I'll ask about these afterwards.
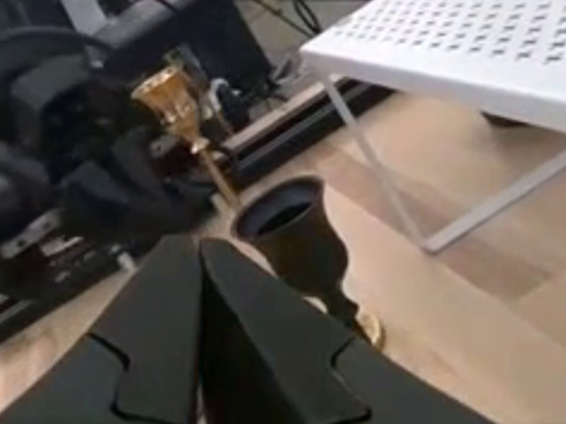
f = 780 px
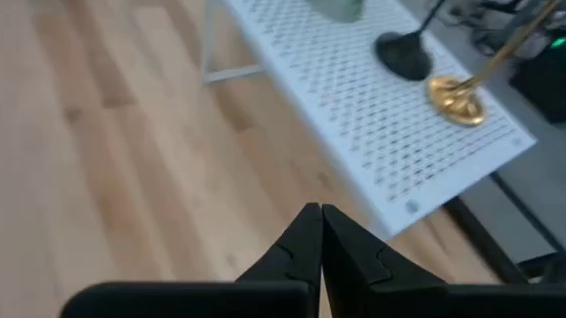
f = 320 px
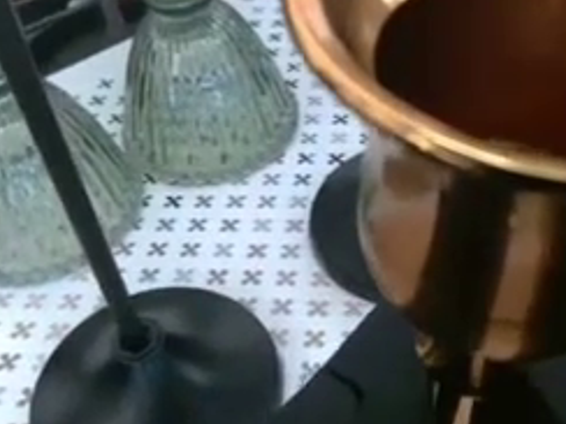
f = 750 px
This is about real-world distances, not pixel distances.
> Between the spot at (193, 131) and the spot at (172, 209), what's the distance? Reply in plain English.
The Euclidean distance from the spot at (193, 131) to the spot at (172, 209) measures 1.1 inches.
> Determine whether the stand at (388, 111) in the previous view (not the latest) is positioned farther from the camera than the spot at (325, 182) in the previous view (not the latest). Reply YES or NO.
NO.
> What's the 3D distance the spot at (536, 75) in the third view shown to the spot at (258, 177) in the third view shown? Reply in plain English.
The straight-line distance between the spot at (536, 75) in the third view shown and the spot at (258, 177) in the third view shown is 8.0 inches.
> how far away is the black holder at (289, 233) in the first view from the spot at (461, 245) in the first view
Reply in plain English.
The spot at (461, 245) in the first view and the black holder at (289, 233) in the first view are 11.5 inches apart.
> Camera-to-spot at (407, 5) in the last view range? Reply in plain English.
The range from the camera to the spot at (407, 5) in the last view is 3.1 inches.
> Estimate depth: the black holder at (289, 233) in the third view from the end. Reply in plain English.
The black holder at (289, 233) in the third view from the end is at a depth of 9.6 inches.
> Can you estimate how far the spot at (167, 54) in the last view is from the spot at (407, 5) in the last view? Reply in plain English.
Measured point to point, the spot at (407, 5) in the last view and the spot at (167, 54) in the last view are 8.0 inches apart.
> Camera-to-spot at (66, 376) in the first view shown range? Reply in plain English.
From where the picture was taken, the spot at (66, 376) in the first view shown is about 2.5 inches away.
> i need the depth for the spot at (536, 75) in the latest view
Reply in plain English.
The estimated depth of the spot at (536, 75) in the latest view from the camera is 3.2 inches.
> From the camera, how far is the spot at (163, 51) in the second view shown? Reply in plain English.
Measured from the camera, the spot at (163, 51) in the second view shown is 19.0 inches away.
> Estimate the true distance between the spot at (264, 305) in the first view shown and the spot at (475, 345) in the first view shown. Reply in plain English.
The actual distance between the spot at (264, 305) in the first view shown and the spot at (475, 345) in the first view shown is close to 14.5 inches.
